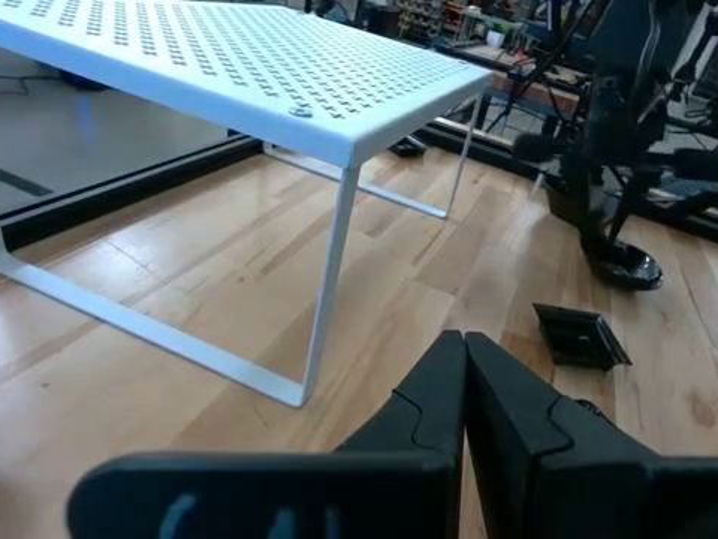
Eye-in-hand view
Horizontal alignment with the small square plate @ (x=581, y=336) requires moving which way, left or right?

right

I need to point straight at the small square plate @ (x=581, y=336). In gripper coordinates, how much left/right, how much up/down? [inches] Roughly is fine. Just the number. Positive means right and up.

(4, -5)

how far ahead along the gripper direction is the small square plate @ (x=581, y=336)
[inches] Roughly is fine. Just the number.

9

